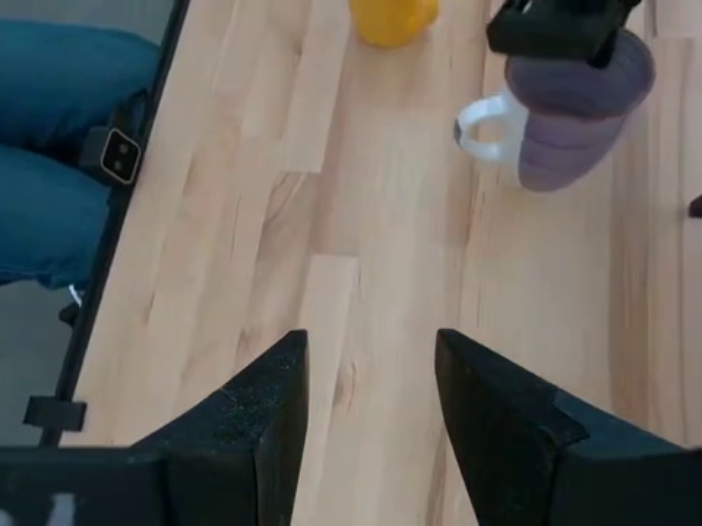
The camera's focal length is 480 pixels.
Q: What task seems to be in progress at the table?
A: Handling or moving a mug
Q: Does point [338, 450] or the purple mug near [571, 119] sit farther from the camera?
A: Point [338, 450].
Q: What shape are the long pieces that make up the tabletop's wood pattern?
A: Long, narrow rectangles
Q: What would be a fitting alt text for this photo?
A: A view past black gripper fingers shows a purple and white mug and a yellow object on a wooden table.
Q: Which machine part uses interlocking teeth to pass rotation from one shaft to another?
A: A gear
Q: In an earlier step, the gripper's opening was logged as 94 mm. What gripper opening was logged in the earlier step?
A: The gripper opening was logged as 94 mm.
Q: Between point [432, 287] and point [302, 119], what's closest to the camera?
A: Point [432, 287].
